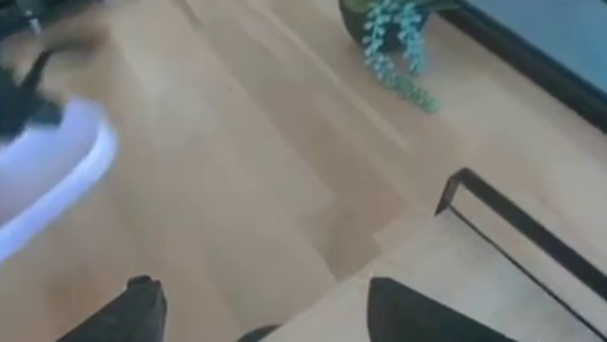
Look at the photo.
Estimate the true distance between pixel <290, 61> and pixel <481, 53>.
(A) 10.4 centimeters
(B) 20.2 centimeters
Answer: (B) 20.2 centimeters
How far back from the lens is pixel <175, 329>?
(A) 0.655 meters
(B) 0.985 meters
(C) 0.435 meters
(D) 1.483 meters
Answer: (C) 0.435 meters
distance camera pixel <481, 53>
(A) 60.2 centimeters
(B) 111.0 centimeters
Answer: (A) 60.2 centimeters
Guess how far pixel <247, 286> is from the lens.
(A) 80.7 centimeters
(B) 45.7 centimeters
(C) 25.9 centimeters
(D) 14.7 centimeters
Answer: (B) 45.7 centimeters
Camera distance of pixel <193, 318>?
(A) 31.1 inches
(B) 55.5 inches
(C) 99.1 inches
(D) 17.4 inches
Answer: (D) 17.4 inches
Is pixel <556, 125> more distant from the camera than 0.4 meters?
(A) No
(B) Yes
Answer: (B) Yes
